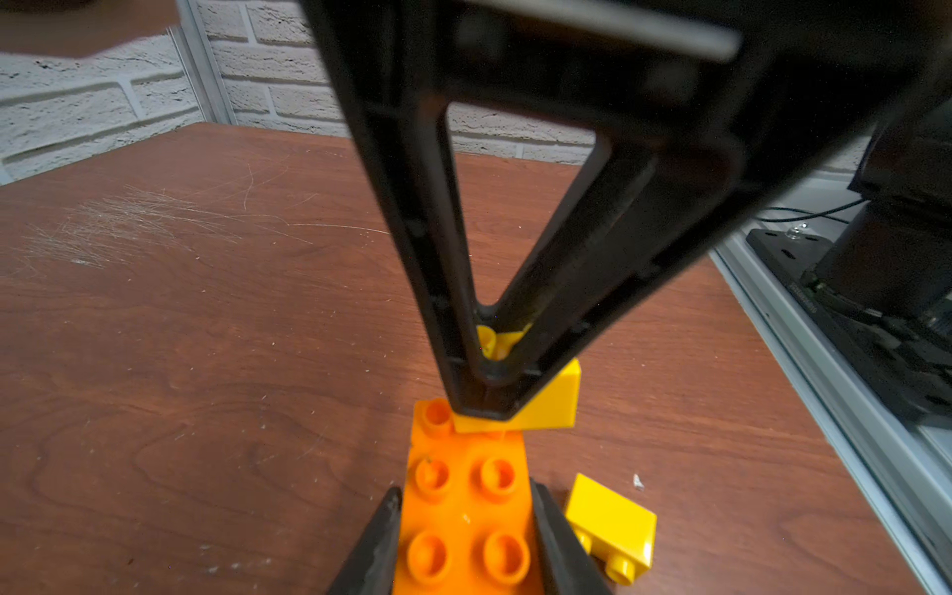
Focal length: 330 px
Scanning the photo from right to left, which object comes up first: the small yellow lego brick at 613,525 or the orange brick at 467,529? Answer: The small yellow lego brick.
Should the photographer's focus distance for the orange brick at 467,529 be set nearer or farther compared with that for the small yellow lego brick at 613,525? Answer: Nearer.
With only the camera's flash lighting them and equally reflective surfaces, which should I tell someone will look dimmer, the small yellow lego brick at 613,525 or the orange brick at 467,529? Answer: The small yellow lego brick.
From the camera's view, which side of the gripper is the small yellow lego brick at 613,525 on, right or left? Answer: Right.
